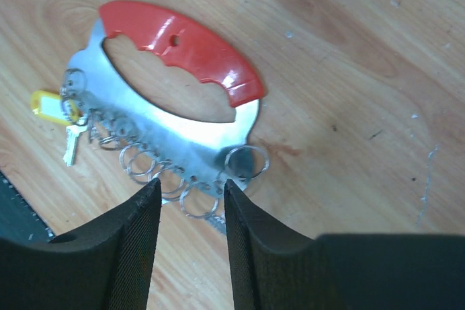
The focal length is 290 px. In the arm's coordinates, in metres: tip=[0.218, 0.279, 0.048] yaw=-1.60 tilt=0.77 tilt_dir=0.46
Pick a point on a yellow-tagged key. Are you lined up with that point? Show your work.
Yellow-tagged key: pixel (45, 101)
Spot straight below the gripper: (215, 169)
Error right in the picture ~ -0.140 m
Error up in the picture ~ 0.039 m
Picture right, in the arm's axes = (cos(yaw), sin(yaw)) = (cos(-1.60), sin(-1.60)) = (-0.029, -1.000)
Picture up, in the arm's axes = (-sin(yaw), cos(yaw)) = (1.000, -0.029)
Move = error right * picture right + error up * picture up = -0.140 * (-0.029, -1.000) + 0.039 * (1.000, -0.029) = (0.043, 0.139) m
Target = tip + move = (0.218, 0.279) + (0.043, 0.139) = (0.261, 0.418) m
Length of the move = sqrt(0.043**2 + 0.139**2) = 0.145 m
Lined up (within 0.02 m)? 0.145 >= 0.02, so no
